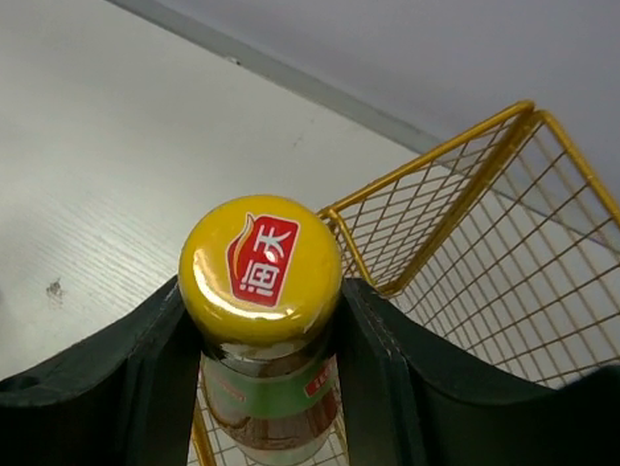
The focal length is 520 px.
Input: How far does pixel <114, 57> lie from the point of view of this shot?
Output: 47.1 centimeters
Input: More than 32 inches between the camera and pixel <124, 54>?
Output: no
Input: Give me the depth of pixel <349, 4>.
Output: 41.3 centimeters
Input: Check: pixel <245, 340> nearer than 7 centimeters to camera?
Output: no
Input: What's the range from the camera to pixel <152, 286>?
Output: 38.4 centimeters
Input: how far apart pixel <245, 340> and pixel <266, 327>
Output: 0.5 centimeters
